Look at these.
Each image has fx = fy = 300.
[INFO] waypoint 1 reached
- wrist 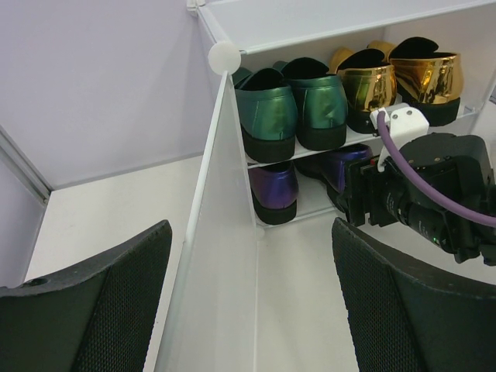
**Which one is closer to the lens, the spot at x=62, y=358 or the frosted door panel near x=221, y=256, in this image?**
the spot at x=62, y=358

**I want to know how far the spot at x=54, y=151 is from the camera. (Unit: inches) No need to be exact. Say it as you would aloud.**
twenty-six inches

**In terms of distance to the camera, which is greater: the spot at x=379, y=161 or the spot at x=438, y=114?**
the spot at x=438, y=114

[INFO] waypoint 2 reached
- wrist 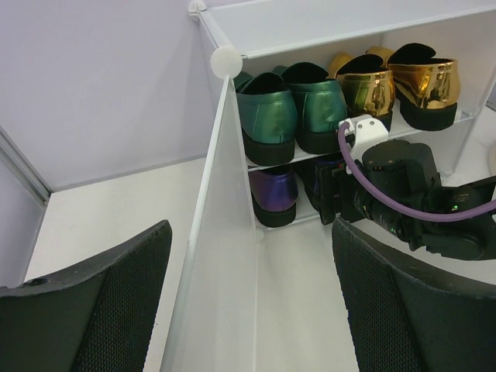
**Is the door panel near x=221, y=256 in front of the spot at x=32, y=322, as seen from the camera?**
no

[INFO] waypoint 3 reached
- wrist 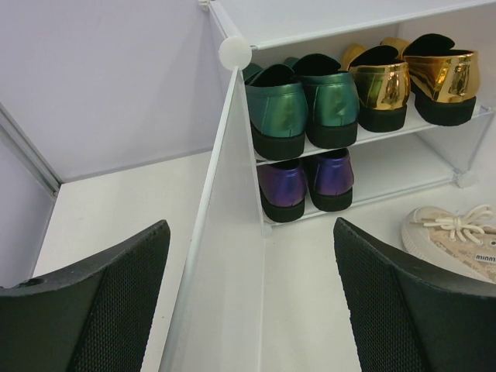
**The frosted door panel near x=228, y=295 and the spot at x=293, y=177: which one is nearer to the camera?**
the frosted door panel near x=228, y=295

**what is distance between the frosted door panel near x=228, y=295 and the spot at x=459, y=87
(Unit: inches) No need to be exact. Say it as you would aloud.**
seventeen inches

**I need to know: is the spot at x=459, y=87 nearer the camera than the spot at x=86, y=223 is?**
yes

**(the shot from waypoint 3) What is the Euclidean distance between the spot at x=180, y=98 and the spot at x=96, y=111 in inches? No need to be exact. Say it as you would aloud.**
seven inches

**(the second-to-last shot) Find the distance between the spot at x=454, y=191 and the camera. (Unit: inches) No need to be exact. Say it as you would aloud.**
thirteen inches

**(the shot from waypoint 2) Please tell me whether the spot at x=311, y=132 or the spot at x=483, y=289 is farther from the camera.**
the spot at x=311, y=132

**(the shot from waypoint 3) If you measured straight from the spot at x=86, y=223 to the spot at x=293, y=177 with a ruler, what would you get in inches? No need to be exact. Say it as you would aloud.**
seventeen inches

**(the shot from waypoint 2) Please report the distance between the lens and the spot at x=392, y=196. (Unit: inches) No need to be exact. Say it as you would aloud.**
thirteen inches

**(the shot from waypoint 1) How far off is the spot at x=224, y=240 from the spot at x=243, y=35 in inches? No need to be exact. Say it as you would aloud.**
eleven inches

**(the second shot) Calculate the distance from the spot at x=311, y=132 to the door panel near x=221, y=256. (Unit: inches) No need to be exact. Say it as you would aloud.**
eleven inches

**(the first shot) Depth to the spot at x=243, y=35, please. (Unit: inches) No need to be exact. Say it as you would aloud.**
fifteen inches

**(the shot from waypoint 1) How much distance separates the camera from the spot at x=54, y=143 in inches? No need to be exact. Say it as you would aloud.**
twenty-six inches

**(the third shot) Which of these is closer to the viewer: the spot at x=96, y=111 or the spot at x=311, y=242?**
the spot at x=311, y=242

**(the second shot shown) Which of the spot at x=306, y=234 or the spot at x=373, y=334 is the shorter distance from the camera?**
the spot at x=373, y=334

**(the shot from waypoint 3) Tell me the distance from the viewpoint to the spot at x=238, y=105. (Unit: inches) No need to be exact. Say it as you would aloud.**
twelve inches

